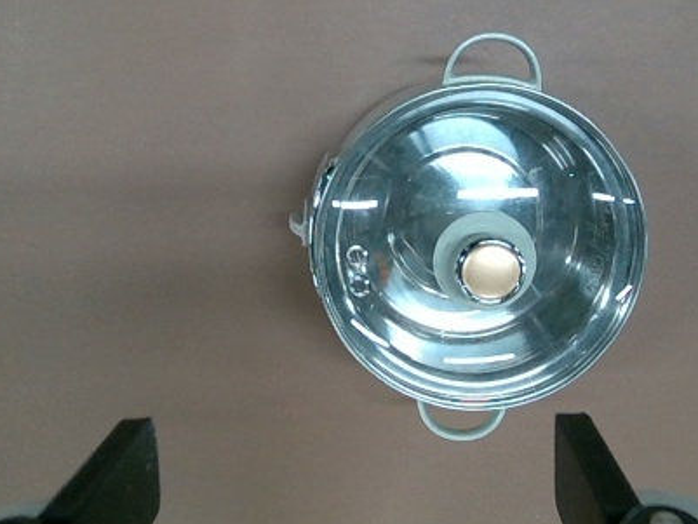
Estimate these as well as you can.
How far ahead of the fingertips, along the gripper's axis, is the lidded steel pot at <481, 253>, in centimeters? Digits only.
27
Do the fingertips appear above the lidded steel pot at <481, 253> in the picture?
no
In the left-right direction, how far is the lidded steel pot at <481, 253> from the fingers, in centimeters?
6 to the right
